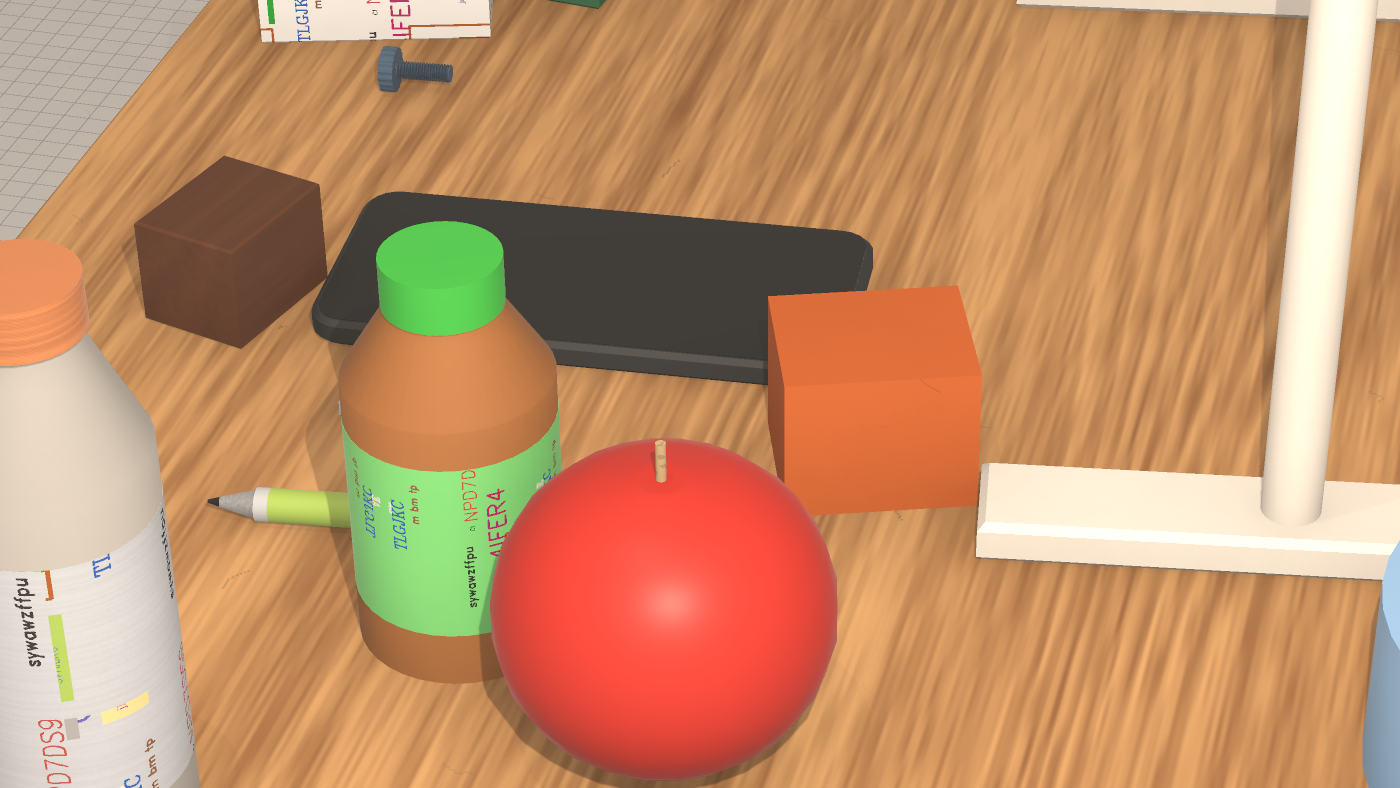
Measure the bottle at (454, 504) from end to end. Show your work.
Physical size ~ 11.6 cm
Edge pixels: (438, 221), (465, 682)
Size in the image = sqrt((465 - 438)**2 + (682 - 221)**2) = 462 px
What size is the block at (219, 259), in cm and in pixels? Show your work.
Physical size ~ 6.1 cm
Edge pixels: (148, 318), (313, 182)
Size in the image = sqrt((313 - 148)**2 + (318 - 182)**2) = 214 px
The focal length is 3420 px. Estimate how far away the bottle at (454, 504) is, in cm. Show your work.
Distance = focal length * physical size / size in the image = 3420 * 11.6 / 462 = 85.9 cm
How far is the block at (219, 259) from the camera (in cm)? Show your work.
Distance = focal length * physical size / size in the image = 3420 * 6.1 / 214 = 97.5 cm
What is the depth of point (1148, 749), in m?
0.822
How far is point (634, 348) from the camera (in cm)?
95.3
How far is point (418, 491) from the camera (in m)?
0.814
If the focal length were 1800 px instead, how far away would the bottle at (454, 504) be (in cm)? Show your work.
Distance = focal length * physical size / size in the image = 1800 * 11.6 / 462 = 45.2 cm
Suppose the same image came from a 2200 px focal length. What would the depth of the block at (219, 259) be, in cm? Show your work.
Distance = focal length * physical size / size in the image = 2200 * 6.1 / 214 = 62.7 cm
